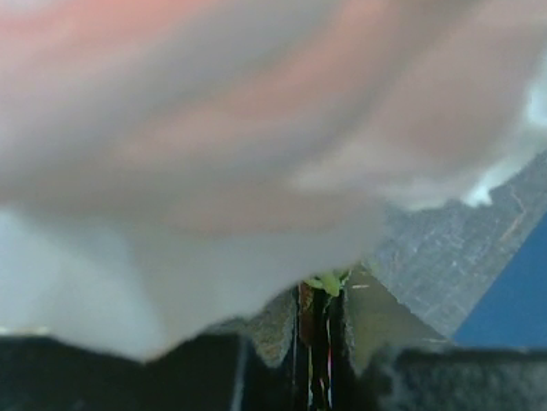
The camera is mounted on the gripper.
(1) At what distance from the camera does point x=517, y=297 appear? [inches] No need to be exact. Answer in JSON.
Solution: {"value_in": 27}
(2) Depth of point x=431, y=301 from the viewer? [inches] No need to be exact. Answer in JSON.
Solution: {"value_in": 27}
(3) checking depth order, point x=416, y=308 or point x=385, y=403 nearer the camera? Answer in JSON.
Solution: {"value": "point x=385, y=403"}
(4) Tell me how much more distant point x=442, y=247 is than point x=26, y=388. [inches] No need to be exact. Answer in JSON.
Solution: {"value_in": 29}
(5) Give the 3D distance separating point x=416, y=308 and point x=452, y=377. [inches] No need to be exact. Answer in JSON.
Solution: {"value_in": 27}
